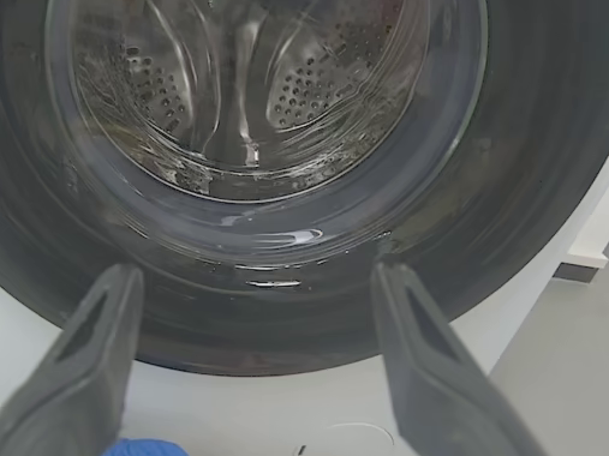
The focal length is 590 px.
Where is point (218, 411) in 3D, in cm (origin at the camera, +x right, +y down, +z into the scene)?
(-8.7, 18.3, 58.1)

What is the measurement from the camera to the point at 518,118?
43.3 cm

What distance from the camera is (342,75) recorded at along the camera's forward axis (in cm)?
46.6

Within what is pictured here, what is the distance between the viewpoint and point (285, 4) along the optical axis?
16.89 inches

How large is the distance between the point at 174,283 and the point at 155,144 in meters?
0.114

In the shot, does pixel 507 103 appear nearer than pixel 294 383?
Yes

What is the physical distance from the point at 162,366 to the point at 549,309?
97.3 centimetres

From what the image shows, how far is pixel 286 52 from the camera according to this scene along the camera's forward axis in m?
0.452

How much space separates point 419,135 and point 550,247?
0.158 metres

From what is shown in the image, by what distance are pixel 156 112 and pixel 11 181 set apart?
0.122m

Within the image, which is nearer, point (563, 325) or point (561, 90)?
point (561, 90)

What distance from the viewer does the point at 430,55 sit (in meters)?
0.448

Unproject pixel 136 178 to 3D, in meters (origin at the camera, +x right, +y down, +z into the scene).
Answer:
(-0.138, -0.041, 0.479)

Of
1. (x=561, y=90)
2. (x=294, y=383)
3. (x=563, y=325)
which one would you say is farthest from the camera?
(x=563, y=325)

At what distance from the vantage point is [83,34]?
407 mm

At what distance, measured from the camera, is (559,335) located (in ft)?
3.819

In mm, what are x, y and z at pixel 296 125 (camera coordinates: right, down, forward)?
(-7, -84, 485)

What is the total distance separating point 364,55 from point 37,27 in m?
0.233

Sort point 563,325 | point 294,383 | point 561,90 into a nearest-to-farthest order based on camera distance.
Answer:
point 561,90
point 294,383
point 563,325

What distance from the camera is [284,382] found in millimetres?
572

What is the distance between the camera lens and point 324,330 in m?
0.493

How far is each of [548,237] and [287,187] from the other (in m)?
0.212
